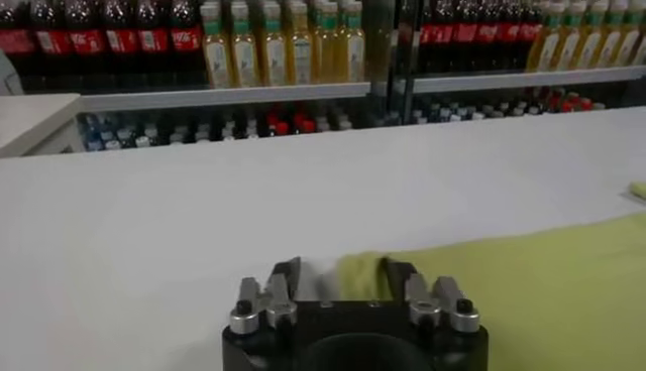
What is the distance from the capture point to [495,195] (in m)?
0.318

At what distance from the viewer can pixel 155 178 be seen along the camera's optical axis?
33.5 centimetres

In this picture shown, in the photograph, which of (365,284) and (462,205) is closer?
(365,284)

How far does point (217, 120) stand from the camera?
1053 mm

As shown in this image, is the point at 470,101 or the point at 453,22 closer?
the point at 453,22

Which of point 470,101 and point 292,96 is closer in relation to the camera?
point 292,96

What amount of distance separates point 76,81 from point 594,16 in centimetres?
145.6

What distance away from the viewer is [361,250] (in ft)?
0.823

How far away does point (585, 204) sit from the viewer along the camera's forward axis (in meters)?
0.308

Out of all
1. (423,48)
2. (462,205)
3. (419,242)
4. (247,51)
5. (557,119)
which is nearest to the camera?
(419,242)

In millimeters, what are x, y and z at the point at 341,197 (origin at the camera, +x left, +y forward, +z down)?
(-17, 311, 6)

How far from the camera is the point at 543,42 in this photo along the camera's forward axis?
100.7cm

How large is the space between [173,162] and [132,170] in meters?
0.040

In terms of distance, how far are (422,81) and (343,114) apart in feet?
0.895

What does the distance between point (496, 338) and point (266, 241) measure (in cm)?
16.5

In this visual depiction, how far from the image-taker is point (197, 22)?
794 mm

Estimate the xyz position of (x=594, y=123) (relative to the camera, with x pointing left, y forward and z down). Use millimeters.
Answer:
(-397, 483, -99)

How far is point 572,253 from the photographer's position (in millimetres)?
248

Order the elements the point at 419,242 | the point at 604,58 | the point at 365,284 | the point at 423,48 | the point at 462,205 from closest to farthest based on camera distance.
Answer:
the point at 365,284 < the point at 419,242 < the point at 462,205 < the point at 423,48 < the point at 604,58

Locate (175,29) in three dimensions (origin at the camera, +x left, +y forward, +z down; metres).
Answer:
(0.351, 0.783, -0.381)

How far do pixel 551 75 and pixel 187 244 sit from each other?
3.936ft

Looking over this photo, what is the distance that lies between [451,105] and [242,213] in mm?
1062

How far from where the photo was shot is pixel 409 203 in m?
0.305
